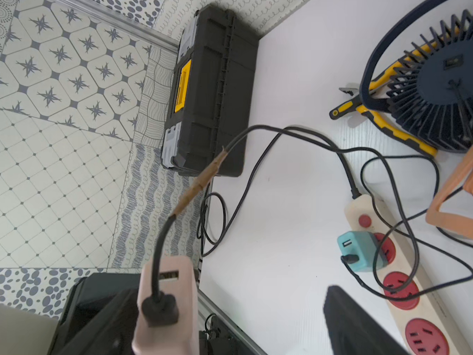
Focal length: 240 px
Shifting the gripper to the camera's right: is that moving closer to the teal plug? Yes
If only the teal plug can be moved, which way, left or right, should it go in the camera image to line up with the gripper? Left
